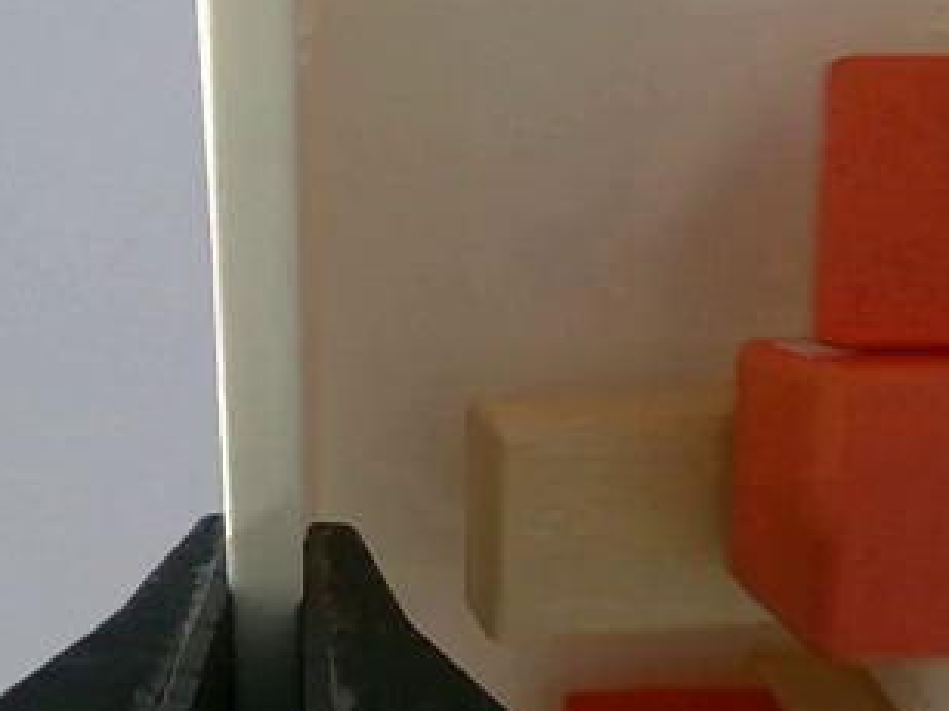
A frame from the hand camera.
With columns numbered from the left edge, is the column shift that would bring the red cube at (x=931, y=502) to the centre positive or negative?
negative
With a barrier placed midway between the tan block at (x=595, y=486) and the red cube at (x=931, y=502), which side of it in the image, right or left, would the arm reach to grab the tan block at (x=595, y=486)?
left
